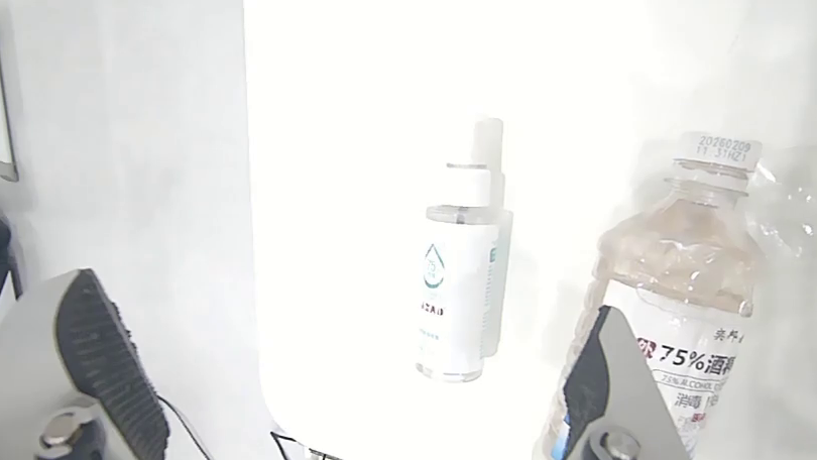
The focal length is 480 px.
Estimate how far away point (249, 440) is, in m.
1.296
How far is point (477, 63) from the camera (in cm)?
25.4
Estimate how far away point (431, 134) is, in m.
0.275
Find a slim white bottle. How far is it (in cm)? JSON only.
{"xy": [462, 228], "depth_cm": 24.4}
